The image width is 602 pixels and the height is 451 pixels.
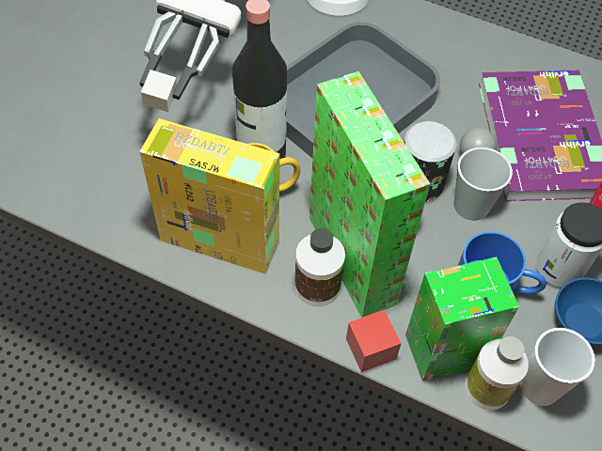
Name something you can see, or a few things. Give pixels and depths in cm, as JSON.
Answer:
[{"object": "bottle", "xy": [261, 85], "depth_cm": 109.0}, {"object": "cube", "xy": [372, 340], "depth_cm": 104.5}]

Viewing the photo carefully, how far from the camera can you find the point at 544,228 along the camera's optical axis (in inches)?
47.48

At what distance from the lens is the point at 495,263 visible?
38.11 inches

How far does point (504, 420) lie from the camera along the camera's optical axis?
1.045 m

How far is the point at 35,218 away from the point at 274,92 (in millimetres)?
406

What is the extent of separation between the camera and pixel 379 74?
1362 millimetres

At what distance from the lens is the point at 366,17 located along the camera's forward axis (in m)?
1.440

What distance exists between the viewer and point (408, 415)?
1668 mm

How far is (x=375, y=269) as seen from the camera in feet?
3.299

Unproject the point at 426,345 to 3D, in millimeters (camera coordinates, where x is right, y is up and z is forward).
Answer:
(158, -151, 1015)

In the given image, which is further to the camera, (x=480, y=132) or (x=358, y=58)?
(x=358, y=58)

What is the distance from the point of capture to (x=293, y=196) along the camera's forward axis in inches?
48.29

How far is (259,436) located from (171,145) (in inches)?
32.60

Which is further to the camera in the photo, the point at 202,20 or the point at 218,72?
the point at 218,72

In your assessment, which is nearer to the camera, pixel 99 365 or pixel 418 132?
pixel 418 132

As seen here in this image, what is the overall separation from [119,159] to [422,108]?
1.604 ft

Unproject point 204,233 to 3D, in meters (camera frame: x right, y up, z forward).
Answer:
(-0.133, -0.011, 1.115)

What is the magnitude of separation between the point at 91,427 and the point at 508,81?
3.452 feet
